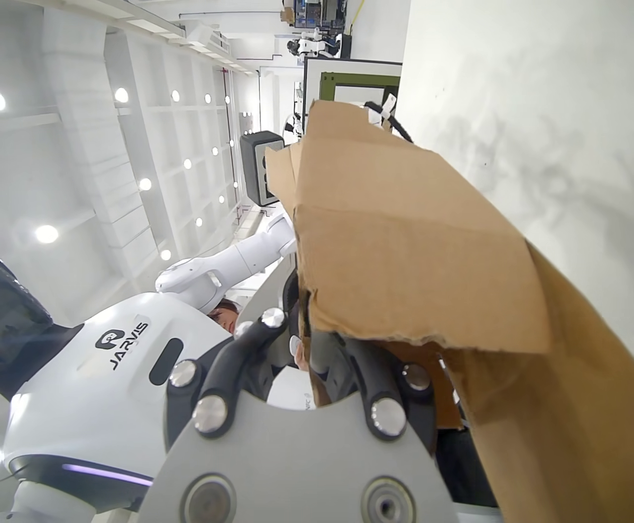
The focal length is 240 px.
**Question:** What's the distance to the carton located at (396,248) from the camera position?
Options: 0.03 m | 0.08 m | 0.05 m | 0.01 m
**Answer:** 0.08 m

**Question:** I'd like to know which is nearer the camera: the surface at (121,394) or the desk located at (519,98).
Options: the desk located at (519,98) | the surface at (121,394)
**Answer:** the desk located at (519,98)

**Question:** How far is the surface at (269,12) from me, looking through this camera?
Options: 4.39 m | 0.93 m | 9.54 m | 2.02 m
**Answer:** 4.39 m

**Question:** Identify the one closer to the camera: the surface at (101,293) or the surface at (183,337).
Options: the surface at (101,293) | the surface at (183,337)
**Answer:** the surface at (183,337)

